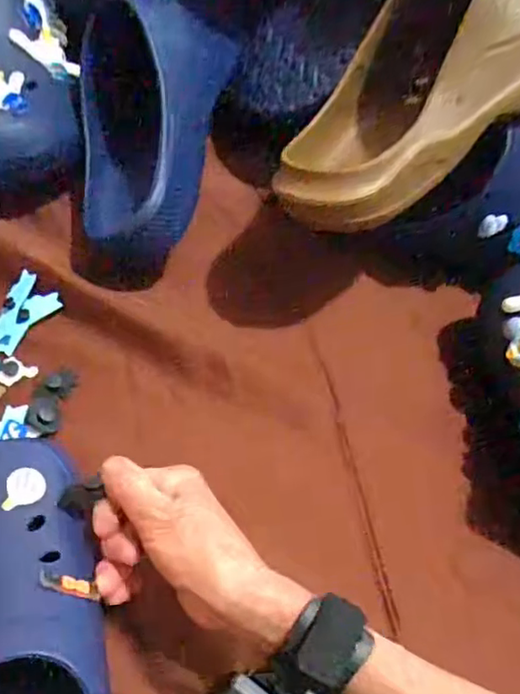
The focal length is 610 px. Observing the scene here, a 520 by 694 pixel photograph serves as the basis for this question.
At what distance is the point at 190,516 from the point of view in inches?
12.05

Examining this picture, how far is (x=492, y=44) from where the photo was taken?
1.384 feet

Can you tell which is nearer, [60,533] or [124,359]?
[60,533]

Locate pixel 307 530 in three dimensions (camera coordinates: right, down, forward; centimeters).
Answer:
(3.3, 13.1, 42.0)

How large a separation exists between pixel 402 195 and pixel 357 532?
0.737 feet

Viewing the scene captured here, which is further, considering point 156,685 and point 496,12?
point 496,12

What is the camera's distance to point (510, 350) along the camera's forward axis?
0.451m

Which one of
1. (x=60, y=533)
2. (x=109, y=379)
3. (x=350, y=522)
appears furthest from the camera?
(x=109, y=379)

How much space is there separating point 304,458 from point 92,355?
0.180m

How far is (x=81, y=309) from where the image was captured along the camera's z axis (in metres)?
0.484

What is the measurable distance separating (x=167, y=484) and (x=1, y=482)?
0.100 meters

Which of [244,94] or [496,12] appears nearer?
[496,12]

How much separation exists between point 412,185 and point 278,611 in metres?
0.291

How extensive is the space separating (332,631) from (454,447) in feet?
0.747

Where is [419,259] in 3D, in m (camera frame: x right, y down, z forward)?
(0.124, -0.062, 0.529)

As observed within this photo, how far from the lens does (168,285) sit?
0.516m

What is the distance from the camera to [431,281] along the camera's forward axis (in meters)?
0.529

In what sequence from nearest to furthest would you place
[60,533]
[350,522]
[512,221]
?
[60,533], [350,522], [512,221]

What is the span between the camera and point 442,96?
423mm

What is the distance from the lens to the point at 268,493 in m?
0.439

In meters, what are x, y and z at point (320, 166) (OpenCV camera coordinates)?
(0.036, -0.111, 0.434)

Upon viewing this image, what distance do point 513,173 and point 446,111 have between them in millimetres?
112

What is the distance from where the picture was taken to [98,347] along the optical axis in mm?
474
